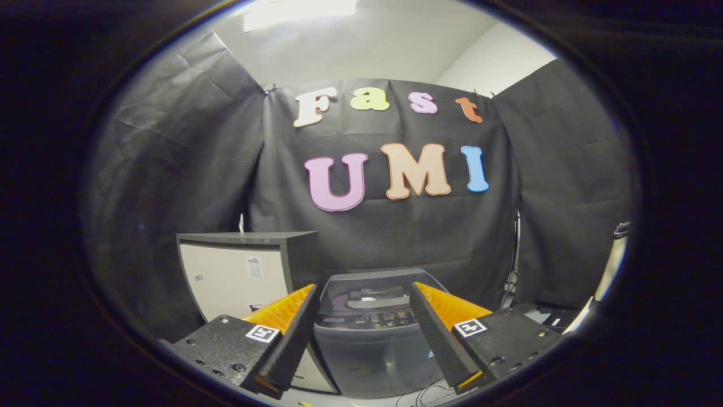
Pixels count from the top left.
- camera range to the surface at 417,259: 32 in
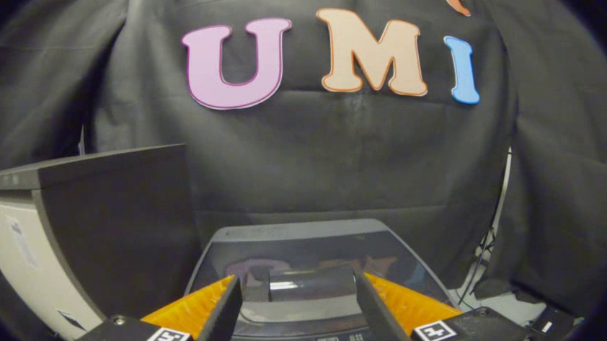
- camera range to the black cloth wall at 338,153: 20 in
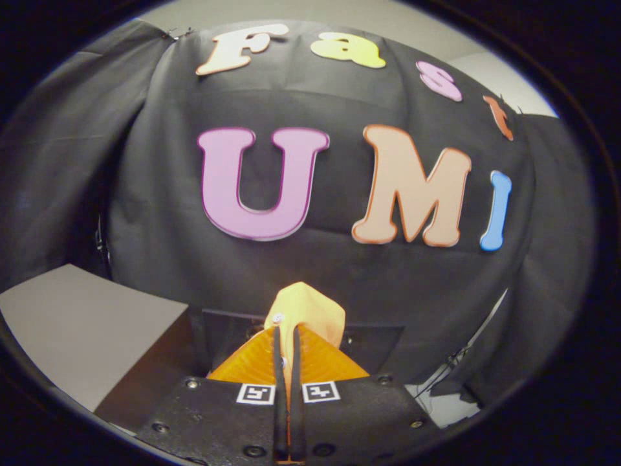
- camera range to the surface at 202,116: 16 in
